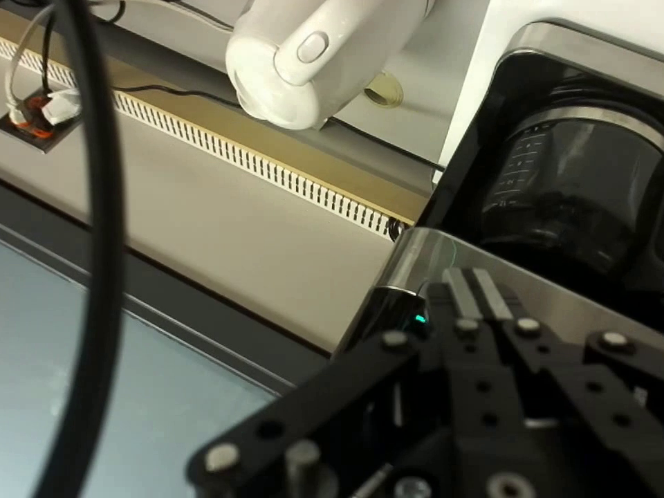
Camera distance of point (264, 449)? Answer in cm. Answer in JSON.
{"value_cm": 8.8}
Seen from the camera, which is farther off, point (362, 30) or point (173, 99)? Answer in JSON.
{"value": "point (173, 99)"}
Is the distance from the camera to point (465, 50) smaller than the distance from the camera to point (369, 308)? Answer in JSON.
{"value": false}
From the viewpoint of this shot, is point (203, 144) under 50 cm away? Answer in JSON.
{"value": false}
